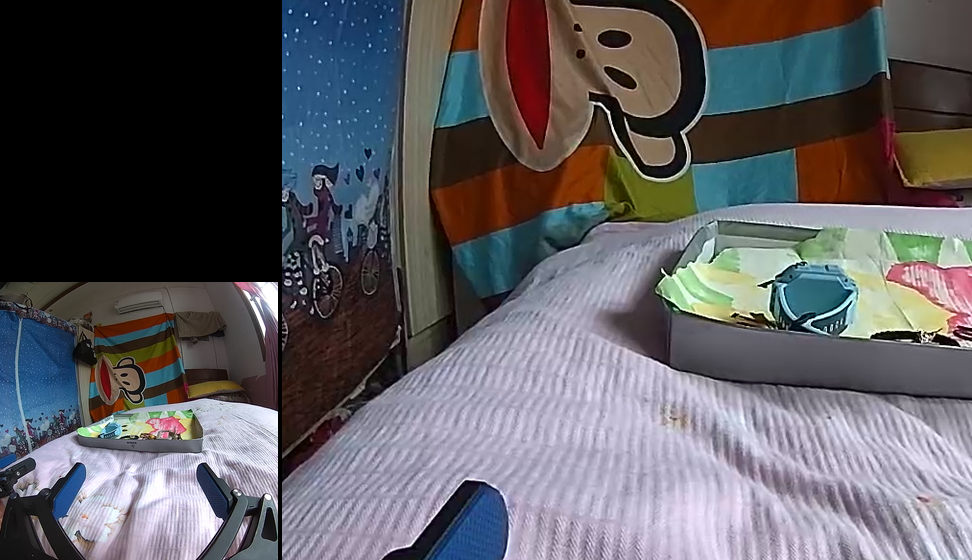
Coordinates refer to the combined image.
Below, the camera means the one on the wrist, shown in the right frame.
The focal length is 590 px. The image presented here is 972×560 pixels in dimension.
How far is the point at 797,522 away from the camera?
0.601ft

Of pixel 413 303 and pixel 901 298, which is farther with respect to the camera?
pixel 413 303

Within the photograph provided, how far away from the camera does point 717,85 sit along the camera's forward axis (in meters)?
1.62

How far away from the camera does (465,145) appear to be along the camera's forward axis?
147.1cm

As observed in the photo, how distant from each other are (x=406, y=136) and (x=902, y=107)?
1441 millimetres

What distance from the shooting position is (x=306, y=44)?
0.83m

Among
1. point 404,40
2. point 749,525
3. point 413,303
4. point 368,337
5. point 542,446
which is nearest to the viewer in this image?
point 749,525

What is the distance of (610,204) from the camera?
56.95 inches

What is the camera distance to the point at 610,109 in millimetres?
1508

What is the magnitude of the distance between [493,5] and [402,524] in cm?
158.4

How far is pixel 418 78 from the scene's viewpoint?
1.35 metres

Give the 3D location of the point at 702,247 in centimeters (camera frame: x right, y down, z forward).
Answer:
(6.2, -2.7, 48.7)

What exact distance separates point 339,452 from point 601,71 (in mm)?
1462

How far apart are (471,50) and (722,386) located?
1437 mm

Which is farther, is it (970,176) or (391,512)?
(970,176)

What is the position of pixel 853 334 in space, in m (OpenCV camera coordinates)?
(0.147, 0.035, 0.365)

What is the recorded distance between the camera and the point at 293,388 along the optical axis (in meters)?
0.85
